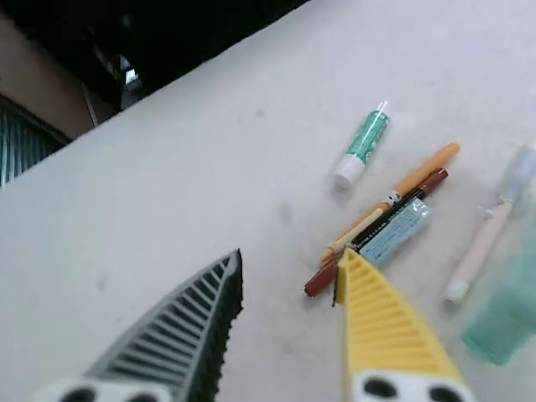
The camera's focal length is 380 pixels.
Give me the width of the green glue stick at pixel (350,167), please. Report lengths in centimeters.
1.8 centimeters
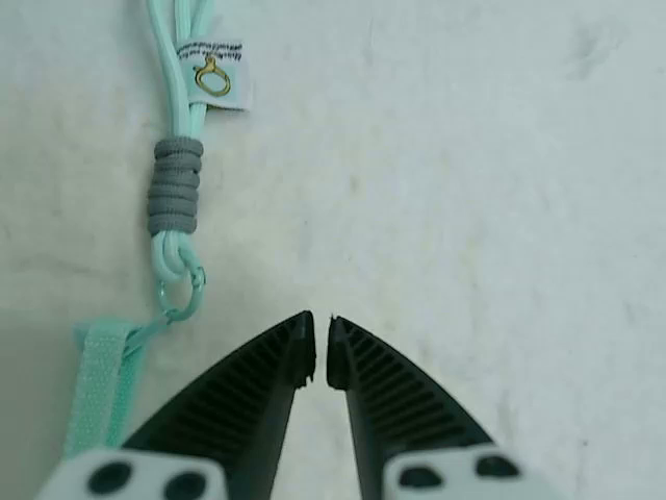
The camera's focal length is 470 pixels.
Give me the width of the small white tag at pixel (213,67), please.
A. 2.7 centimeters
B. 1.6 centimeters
A
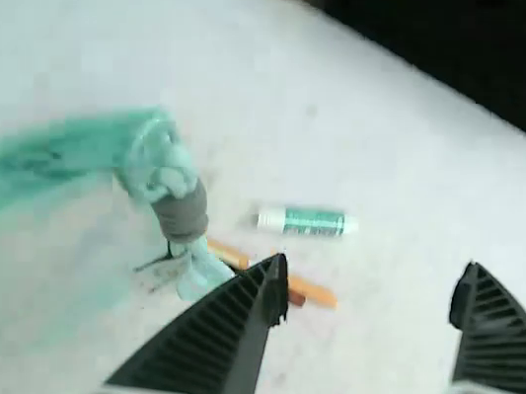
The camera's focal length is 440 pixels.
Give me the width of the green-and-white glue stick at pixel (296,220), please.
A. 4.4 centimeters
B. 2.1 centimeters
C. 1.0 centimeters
B
